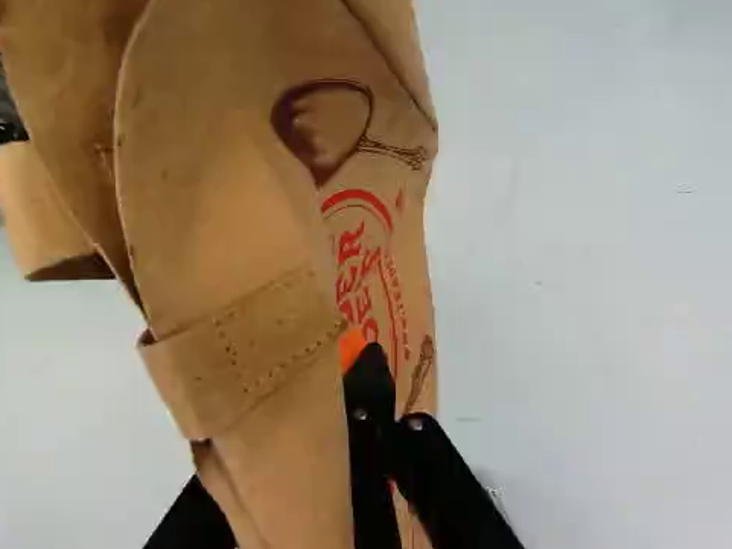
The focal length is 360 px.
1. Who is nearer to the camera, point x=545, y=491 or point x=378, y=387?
Should be point x=378, y=387.
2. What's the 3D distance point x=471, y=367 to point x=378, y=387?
About 92.3 cm.
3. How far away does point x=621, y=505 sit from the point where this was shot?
The camera is 100.3 cm from point x=621, y=505.
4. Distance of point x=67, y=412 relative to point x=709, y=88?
approx 200.1 cm
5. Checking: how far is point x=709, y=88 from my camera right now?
The camera is 95.7 cm from point x=709, y=88.
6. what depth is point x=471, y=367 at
Around 100.3 cm.
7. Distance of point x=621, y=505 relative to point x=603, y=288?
Roughly 57.4 cm in a straight line.
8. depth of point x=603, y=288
I'd say 98.3 cm.
